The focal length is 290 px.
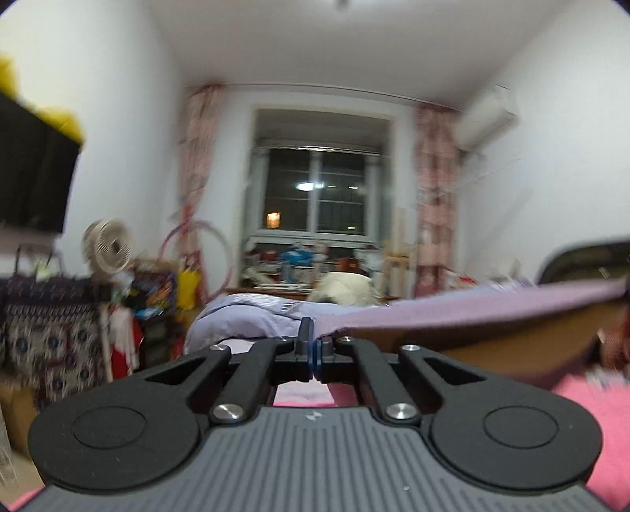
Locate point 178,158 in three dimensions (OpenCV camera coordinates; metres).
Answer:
(-1.343, -0.964, 2.531)

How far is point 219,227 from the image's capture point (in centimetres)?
256.3

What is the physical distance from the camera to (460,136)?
250.6cm

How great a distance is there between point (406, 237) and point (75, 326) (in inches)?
104.08

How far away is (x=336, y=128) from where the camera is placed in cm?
304.8

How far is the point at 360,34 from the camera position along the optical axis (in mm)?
1840

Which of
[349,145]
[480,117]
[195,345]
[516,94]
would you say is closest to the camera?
[195,345]

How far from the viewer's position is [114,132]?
1.534 metres

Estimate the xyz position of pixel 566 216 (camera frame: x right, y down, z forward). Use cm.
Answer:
(161.3, -26.8, 138.8)

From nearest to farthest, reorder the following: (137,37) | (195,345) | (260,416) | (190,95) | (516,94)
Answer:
(260,416) < (195,345) < (137,37) < (516,94) < (190,95)

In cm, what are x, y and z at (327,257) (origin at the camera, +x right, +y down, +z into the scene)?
(11.4, -0.4, 331.1)

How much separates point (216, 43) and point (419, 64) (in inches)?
70.45

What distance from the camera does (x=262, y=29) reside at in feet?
5.935

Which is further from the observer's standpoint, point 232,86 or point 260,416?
point 232,86

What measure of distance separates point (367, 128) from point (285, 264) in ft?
5.748

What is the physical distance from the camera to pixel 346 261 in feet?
9.355

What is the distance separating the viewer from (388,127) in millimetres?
2876

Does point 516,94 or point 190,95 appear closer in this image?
point 516,94

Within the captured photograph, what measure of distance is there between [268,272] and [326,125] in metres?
1.710

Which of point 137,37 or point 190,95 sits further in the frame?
point 190,95

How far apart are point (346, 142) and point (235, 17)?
2.038m

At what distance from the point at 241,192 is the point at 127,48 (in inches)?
65.42

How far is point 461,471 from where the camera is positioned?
0.130 feet
